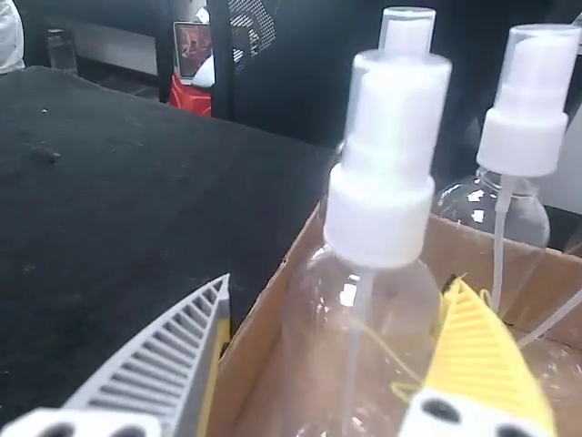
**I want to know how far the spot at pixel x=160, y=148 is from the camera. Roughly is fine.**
0.44 metres.

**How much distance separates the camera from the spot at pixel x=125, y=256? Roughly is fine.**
0.29 metres.

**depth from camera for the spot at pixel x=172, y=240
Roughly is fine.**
0.31 metres.

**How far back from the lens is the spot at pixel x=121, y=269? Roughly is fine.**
0.28 metres.

